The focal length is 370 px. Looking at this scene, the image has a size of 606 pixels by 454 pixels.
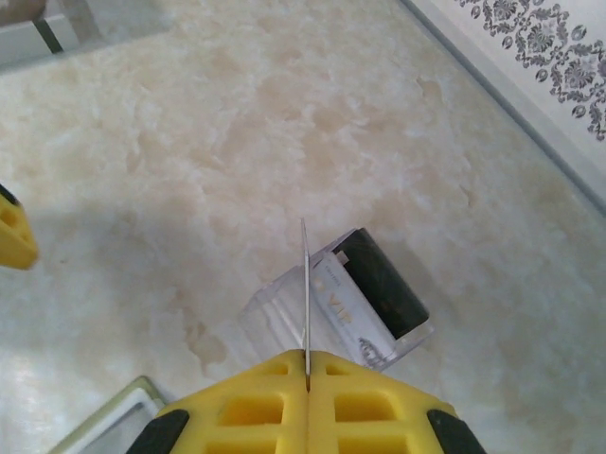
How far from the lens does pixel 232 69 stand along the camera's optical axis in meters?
0.45

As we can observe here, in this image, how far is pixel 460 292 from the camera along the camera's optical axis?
36.0cm

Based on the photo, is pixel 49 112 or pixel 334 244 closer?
pixel 334 244

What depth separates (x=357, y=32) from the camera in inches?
19.53

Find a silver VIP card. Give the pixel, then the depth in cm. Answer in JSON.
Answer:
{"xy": [346, 317], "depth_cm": 29.2}

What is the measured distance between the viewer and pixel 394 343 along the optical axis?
0.881 feet

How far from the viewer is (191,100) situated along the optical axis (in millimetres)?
426

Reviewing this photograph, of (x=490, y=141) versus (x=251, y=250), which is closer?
(x=251, y=250)

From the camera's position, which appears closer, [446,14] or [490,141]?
[490,141]

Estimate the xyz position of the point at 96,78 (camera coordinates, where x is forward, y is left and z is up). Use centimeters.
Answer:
(42.6, 23.9, 17.6)

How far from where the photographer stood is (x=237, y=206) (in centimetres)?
37.7

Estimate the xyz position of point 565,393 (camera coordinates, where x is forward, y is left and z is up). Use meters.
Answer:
(0.330, -0.235, -0.146)

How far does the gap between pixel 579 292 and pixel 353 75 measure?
0.35 m

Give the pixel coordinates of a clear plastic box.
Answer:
(275, 307)

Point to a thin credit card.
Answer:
(306,284)

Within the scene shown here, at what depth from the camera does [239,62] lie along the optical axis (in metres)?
0.46

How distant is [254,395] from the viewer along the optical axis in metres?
0.07

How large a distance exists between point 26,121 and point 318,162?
1.039 ft

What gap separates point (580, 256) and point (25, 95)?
2.054 ft

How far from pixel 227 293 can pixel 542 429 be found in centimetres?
29.7

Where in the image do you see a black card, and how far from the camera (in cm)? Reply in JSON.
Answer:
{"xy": [383, 284], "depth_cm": 29.0}
